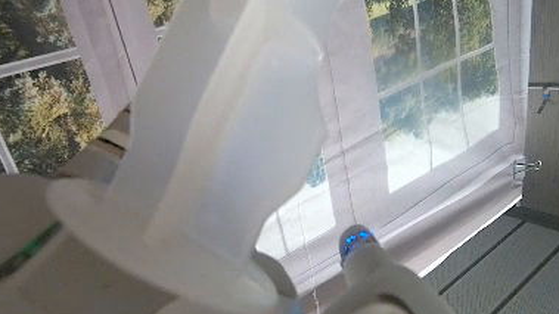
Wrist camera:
How far back from the lens is pixel <385, 152>?
Options: 69.9 centimeters | 213.6 centimeters | 122.1 centimeters
Answer: 69.9 centimeters
How far back from the lens is pixel <527, 205>?
Options: 340.2 centimeters | 212.6 centimeters
Answer: 212.6 centimeters
How far back from the lens is pixel <363, 114>?
Options: 118.2 centimeters | 64.7 centimeters | 35.5 centimeters
Answer: 64.7 centimeters
How far back from the lens is pixel <381, 78>?
Options: 37.2 centimeters | 65.8 centimeters
Answer: 65.8 centimeters
How far back from the lens is pixel <6, 108>?
Options: 34.5 centimeters | 22.9 centimeters
Answer: 34.5 centimeters
How far back from the lens is pixel <359, 133>?
Options: 64.9 centimeters | 93.1 centimeters | 133.5 centimeters | 45.3 centimeters
Answer: 64.9 centimeters
